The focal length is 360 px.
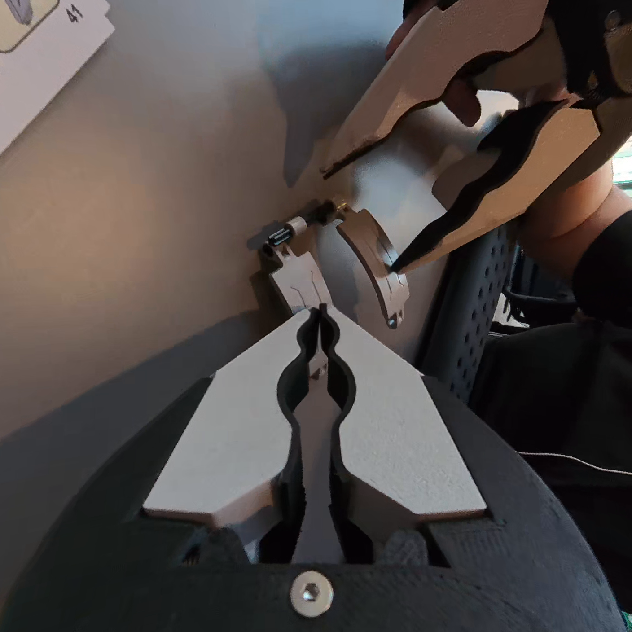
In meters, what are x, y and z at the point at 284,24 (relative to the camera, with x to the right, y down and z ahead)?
(-0.012, -0.114, 0.154)

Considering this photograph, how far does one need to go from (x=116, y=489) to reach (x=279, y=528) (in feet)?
0.42

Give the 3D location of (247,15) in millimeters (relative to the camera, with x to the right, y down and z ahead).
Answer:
(-24, -107, 140)

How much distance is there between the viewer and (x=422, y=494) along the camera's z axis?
64mm

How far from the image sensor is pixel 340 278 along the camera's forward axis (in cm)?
19.4

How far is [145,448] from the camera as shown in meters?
0.07

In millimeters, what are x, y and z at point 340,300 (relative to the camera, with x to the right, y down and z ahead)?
(14, -6, 197)

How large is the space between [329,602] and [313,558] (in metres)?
0.18

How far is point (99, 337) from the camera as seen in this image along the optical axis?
4.27 inches

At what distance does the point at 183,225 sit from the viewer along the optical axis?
0.415 feet

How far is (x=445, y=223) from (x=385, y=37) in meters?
0.12

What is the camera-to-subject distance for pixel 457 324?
273 millimetres

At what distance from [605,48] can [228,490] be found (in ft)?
0.66

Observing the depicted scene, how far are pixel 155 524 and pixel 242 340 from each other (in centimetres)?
9.1

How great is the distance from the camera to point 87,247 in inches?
4.15

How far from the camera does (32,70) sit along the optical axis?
3.72 inches

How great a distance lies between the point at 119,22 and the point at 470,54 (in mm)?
116

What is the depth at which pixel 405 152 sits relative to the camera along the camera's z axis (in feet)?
0.76
